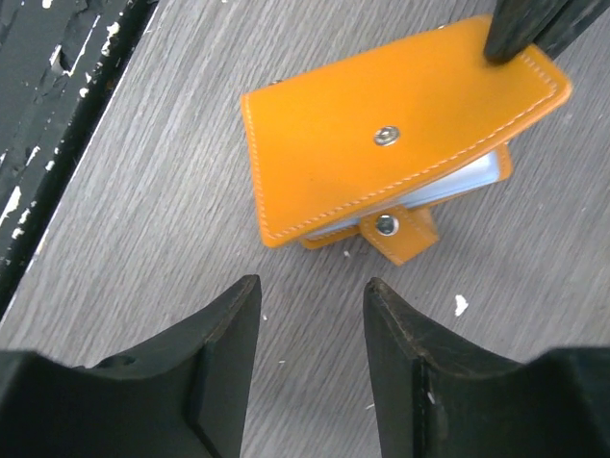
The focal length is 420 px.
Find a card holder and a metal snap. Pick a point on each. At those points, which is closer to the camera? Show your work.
Card holder: at (368, 130), depth ≈ 14.2 cm
Metal snap: at (386, 221), depth ≈ 16.4 cm
Depths: 14.2 < 16.4
Closer to the camera: card holder
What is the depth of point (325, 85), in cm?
15.8
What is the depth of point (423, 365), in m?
0.071
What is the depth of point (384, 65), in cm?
15.2
